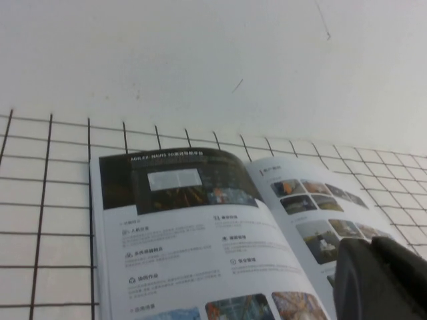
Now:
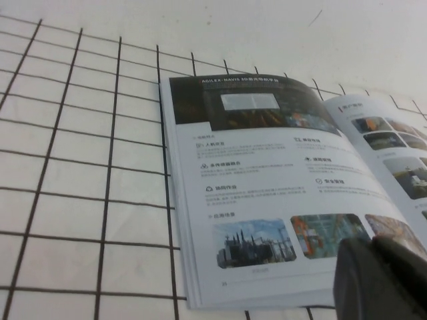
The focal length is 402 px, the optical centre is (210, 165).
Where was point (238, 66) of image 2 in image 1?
[169, 131]
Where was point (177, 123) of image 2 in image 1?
[104, 208]
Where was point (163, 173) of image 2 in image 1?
[89, 266]
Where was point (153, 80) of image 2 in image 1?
[83, 159]
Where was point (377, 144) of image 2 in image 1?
[291, 208]
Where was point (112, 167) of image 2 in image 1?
[38, 267]
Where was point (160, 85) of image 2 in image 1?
[90, 165]
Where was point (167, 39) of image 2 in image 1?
[99, 112]
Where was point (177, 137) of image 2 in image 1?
[104, 225]
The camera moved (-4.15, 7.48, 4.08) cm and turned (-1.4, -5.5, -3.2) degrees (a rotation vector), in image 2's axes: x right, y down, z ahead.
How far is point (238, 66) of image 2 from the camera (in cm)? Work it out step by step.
Match in image 1: (169, 131)
Lens distortion: small
With the camera's turn undone = (169, 131) rotated by (1.4, 5.5, 3.2) degrees = (210, 120)
Parallax in y = 120 - 66 = 54 px
Pixels from centre = 120 - 165 = -45 px
Depth = (focal length × move down - pixels from centre × move ahead) / parallax = (402 × 7.48 - (-45) × 4.08) / 54 = (3006.96 - (-183.6)) / 54 = 3190.56 / 54 = 59.1 cm
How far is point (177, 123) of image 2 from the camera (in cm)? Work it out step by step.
Match in image 1: (104, 208)
Lens distortion: small
With the camera's turn undone = (104, 208) rotated by (1.4, 5.5, 3.2) degrees = (143, 193)
Parallax in y = 193 - 123 = 70 px
Pixels from centre = 193 - 165 = 28 px
Depth = (focal length × move down - pixels from centre × move ahead) / parallax = (402 × 7.48 - 28 × 4.08) / 70 = (3006.96 - 114.24) / 70 = 2892.72 / 70 = 41.3 cm
